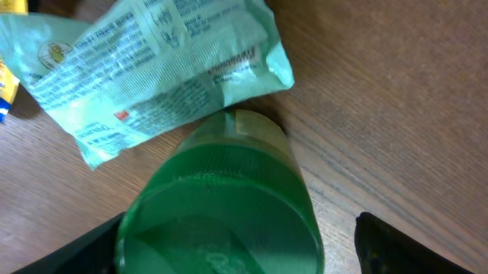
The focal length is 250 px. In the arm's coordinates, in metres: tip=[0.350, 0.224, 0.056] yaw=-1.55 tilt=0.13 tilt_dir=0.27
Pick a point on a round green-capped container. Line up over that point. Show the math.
Round green-capped container: pixel (219, 220)
Where the gripper would land: (241, 226)
Error right in the picture: about -0.006 m
Error up in the picture: about 0.017 m
Picture right, in the arm's axes = (cos(yaw), sin(yaw)) = (cos(-1.55), sin(-1.55)) = (0.021, -1.000)
Picture up, in the arm's axes = (-sin(yaw), cos(yaw)) = (1.000, 0.021)
Move = error right * picture right + error up * picture up = -0.006 * (0.021, -1.000) + 0.017 * (1.000, 0.021) = (0.017, 0.006) m
Goal = tip + move = (0.350, 0.224) + (0.017, 0.006) = (0.367, 0.230) m
Distance to move = sqrt(0.017^2 + 0.006^2) = 0.018 m
Lined up to begin with (within 0.02 m)? 0.018 < 0.02, so yes
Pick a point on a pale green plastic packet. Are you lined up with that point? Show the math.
Pale green plastic packet: pixel (173, 58)
Where the gripper would land: (241, 226)
Error right in the picture: about -0.028 m
Error up in the picture: about 0.062 m
Picture right, in the arm's axes = (cos(yaw), sin(yaw)) = (cos(-1.55), sin(-1.55)) = (0.021, -1.000)
Picture up, in the arm's axes = (-sin(yaw), cos(yaw)) = (1.000, 0.021)
Move = error right * picture right + error up * picture up = -0.028 * (0.021, -1.000) + 0.062 * (1.000, 0.021) = (0.061, 0.029) m
Goal = tip + move = (0.350, 0.224) + (0.061, 0.029) = (0.411, 0.253) m
Distance to move = sqrt(0.061^2 + 0.029^2) = 0.068 m
Lined up (within 0.02 m)? 0.068 >= 0.02, so no
